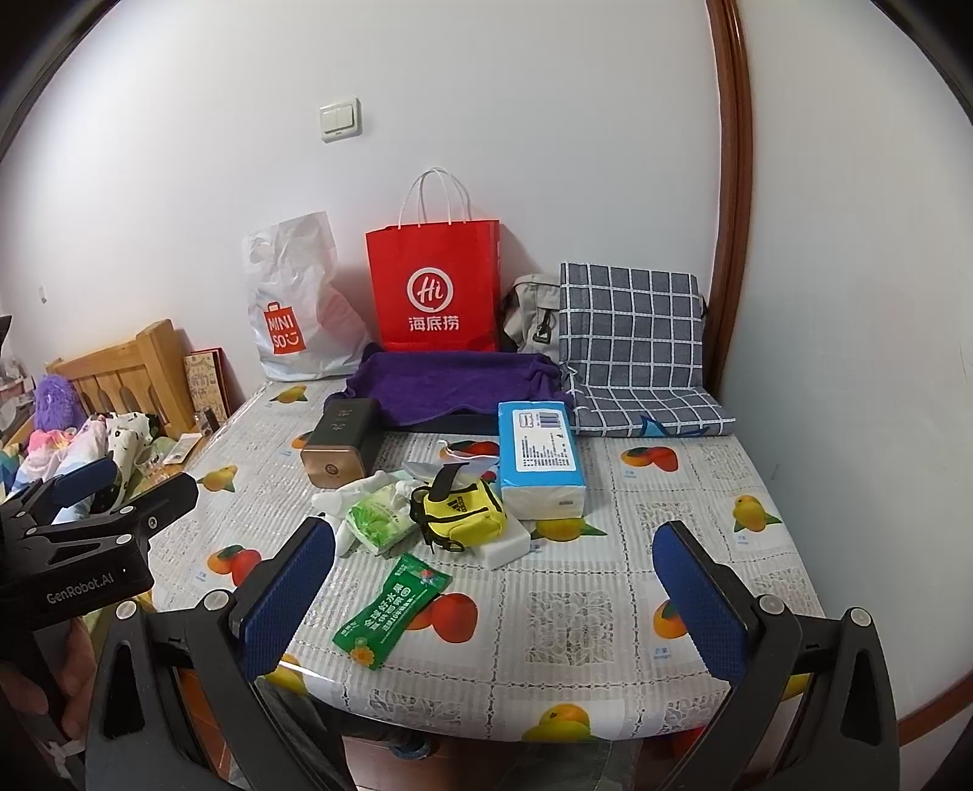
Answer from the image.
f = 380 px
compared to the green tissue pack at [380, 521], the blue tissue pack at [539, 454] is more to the right in this shot.
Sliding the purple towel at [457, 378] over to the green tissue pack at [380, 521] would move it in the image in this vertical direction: down.
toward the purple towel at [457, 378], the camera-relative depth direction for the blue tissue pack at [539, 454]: farther
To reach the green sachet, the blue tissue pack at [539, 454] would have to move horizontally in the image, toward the left.
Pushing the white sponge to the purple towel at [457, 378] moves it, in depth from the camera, farther
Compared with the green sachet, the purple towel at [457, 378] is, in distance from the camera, farther.
